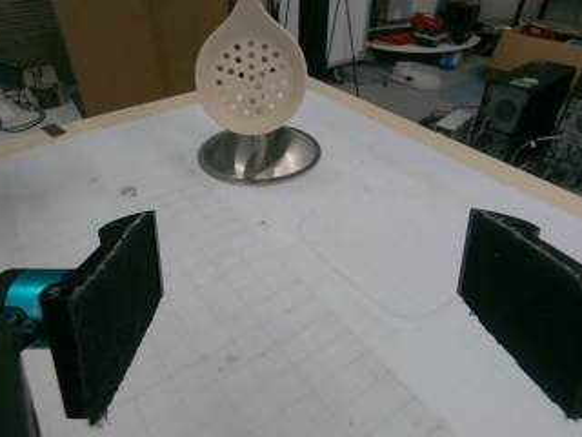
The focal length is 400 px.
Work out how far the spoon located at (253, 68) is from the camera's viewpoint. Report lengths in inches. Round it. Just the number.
16
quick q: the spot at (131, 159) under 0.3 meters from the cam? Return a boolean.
False
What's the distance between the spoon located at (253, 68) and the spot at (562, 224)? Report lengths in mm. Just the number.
333
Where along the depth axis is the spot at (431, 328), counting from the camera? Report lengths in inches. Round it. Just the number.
11
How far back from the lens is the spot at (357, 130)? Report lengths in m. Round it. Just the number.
0.53
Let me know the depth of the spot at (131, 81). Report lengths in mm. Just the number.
1838
